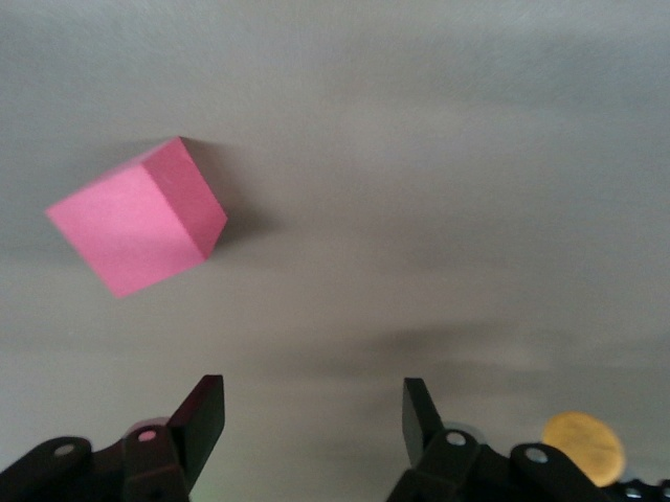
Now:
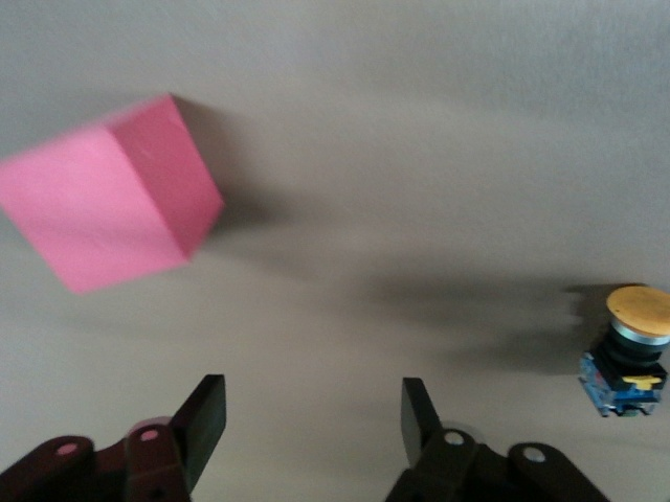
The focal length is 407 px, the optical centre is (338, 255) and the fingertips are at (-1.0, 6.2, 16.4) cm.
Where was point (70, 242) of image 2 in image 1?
[114, 254]
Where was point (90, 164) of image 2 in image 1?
[129, 192]
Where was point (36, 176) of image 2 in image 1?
[88, 206]
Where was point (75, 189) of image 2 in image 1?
[118, 213]
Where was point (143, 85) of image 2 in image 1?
[157, 132]
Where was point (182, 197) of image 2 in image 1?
[197, 213]
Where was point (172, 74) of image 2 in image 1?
[179, 122]
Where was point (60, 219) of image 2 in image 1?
[106, 237]
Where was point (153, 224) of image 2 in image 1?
[177, 234]
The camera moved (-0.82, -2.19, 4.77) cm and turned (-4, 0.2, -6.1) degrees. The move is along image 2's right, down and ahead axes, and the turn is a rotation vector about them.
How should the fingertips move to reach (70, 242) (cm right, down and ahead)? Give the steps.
Match in image 1: (114, 254)
Lens distortion: small
With the camera's turn undone = (114, 254) rotated by (4, -0.2, 6.1) degrees = (114, 201)
Shift in x = 114 - 70 = 44 px
Pixels from centre = 114 - 338 = -224 px
Depth = (focal length × move right - pixels from centre × move ahead) / shift = (407 × (-0.82) - (-224) × 4.77) / 44 = (-333.74 - (-1068.48)) / 44 = 734.74 / 44 = 16.7 cm
Right of the camera = (x - centre x) × depth / focal length = (70 - 338) × 16.7 / 407 = -11.0 cm
Down from the camera = (y - centre y) × depth / focal length = (242 - 255) × 16.7 / 407 = -0.5 cm
Offset = (right, down, depth) - fingertips = (-11.0, -0.5, 16.7) - (-1.0, 6.2, 16.4) = (-10.0, -6.7, 0.3) cm
Between the fingers? no
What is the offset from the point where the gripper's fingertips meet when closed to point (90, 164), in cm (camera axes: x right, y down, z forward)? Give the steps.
Match in image 1: (129, 192)
Lens distortion: small
With the camera's turn undone = (129, 192) rotated by (4, -0.2, 6.1) degrees = (134, 140)
Shift in x = 134 - 90 = 44 px
Pixels from centre = 134 - 338 = -204 px
Depth = (focal length × move right - pixels from centre × move ahead) / shift = (407 × (-0.82) - (-204) × 4.77) / 44 = (-333.74 - (-973.08)) / 44 = 639.34 / 44 = 14.5 cm
Right of the camera = (x - centre x) × depth / focal length = (90 - 338) × 14.5 / 407 = -8.8 cm
Down from the camera = (y - centre y) × depth / focal length = (164 - 255) × 14.5 / 407 = -3.2 cm
Offset = (right, down, depth) - fingertips = (-8.8, -3.2, 14.5) - (-1.0, 6.2, 16.4) = (-7.8, -9.4, -1.9) cm
Between the fingers? no
